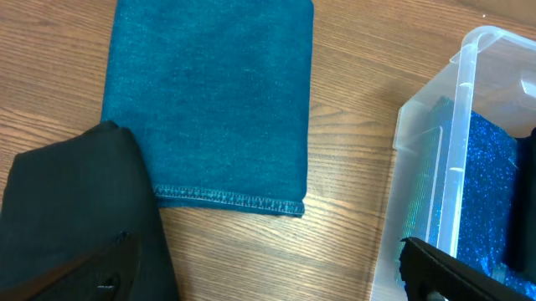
What advance is still needed to bring the fingertips level with the blue cloth at pixel [209, 74]? (in millimetres) A rough figure will do.
228 millimetres along the approach axis.
so is the black cloth at pixel [79, 196] left of the tool tip or what
Answer yes or no.
Yes.
Where is the blue cloth at pixel [209, 74] vertically relative to where my hand is pointing, in the wrist camera image? (in millimetres) A rough figure will do.
17 millimetres up.
How far apart sideways are the gripper tips and the blue cloth at pixel [209, 74], and in what direction? (in millimetres) A rough figure will do.
About 64 millimetres left.
